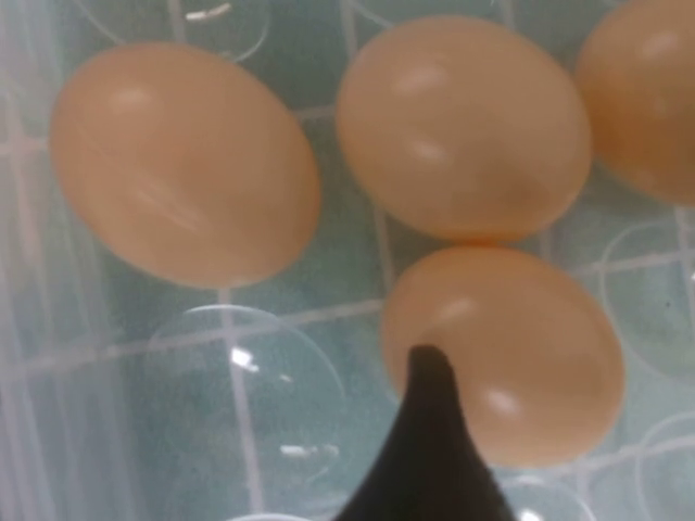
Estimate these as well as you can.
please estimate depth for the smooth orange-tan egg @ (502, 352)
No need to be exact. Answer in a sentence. The z-distance from the camera to the smooth orange-tan egg @ (502, 352) is 0.13 meters.
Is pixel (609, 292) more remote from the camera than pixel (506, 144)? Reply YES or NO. YES
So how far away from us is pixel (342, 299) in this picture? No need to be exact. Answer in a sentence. Along the camera's viewing axis, pixel (342, 299) is 0.16 meters out.
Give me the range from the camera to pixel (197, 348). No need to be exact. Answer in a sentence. From the viewpoint of this photo, pixel (197, 348) is 0.16 meters away.
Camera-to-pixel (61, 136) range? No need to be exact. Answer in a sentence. In this image, the depth of pixel (61, 136) is roughly 0.12 meters.
